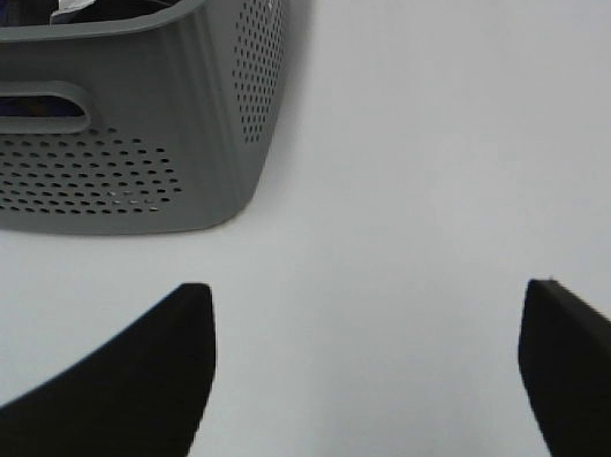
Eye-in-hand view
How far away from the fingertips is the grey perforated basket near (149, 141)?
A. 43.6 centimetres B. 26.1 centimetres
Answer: B
